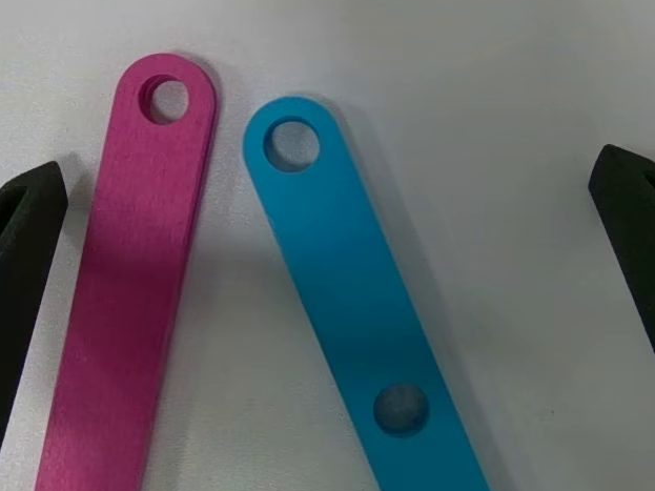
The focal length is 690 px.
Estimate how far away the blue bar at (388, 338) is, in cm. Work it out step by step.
Actual size ≈ 1.8 cm
Opposite edges: (328, 363), (422, 324)
Size in the image = √((422 − 328)² + (363 − 324)²) = 102 px
Distance from the camera = focal length × actual size ÷ size in the image = 690 × 1.8 ÷ 102 = 12.2 cm
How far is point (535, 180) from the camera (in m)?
0.127
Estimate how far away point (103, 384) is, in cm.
12.3
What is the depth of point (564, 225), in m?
0.127
